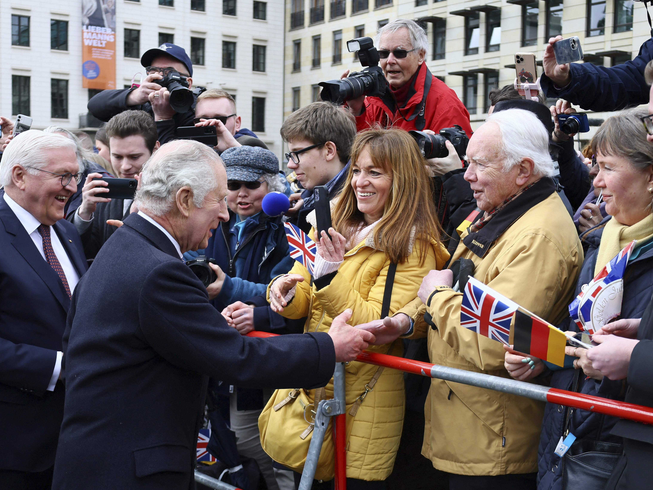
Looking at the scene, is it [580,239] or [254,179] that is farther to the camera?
[254,179]

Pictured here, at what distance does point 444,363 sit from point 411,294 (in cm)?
32

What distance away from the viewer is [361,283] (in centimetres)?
294

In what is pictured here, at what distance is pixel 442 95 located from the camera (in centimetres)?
431

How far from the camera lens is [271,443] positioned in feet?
9.67

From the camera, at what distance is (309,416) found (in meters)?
2.91

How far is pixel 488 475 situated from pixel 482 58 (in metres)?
32.9

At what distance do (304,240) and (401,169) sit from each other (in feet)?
1.69

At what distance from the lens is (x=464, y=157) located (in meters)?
3.32

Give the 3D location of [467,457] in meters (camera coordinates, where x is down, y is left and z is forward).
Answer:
(0.78, -0.52, 2.60)

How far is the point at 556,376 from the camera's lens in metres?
2.51

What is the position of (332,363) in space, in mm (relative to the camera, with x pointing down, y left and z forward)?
(431, -24, 2586)

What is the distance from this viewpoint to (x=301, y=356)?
2.56 m

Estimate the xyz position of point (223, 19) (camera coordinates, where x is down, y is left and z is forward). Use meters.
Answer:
(-14.18, 6.51, 44.75)

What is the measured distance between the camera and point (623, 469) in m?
2.01

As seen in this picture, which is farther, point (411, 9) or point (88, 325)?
point (411, 9)

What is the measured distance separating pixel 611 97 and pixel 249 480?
9.04ft

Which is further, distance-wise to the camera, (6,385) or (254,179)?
(254,179)

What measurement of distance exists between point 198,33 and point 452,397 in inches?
1742

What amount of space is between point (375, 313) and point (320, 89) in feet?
5.38

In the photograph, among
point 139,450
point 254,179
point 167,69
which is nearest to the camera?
point 139,450

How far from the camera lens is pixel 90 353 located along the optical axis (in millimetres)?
2440

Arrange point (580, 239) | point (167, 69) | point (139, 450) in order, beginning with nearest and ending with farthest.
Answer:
1. point (139, 450)
2. point (580, 239)
3. point (167, 69)
